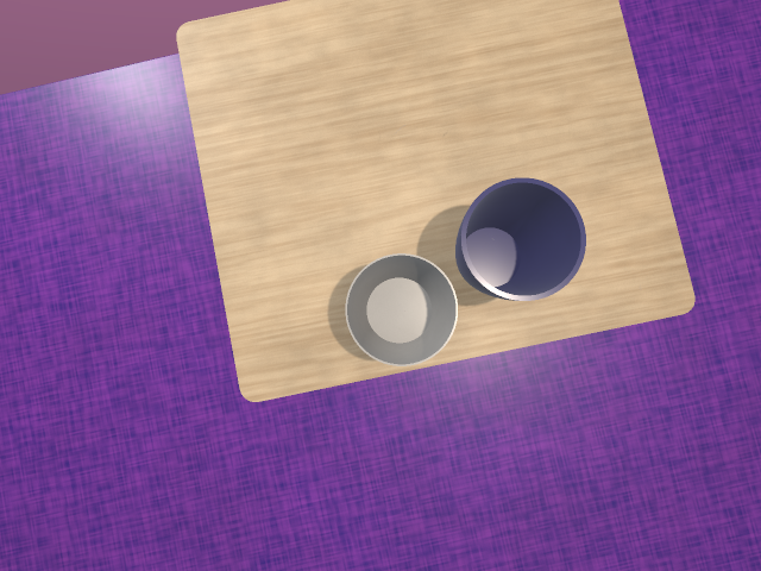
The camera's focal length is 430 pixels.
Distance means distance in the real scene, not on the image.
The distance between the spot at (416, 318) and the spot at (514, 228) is 9.8 cm.
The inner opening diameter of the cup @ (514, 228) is 6.6 cm.
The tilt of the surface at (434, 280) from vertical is 9 degrees.
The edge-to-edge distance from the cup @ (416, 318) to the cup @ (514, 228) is 1.1 cm.
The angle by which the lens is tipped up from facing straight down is 4 degrees.
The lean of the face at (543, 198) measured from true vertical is 3 degrees.
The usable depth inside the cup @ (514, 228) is 8.2 cm.
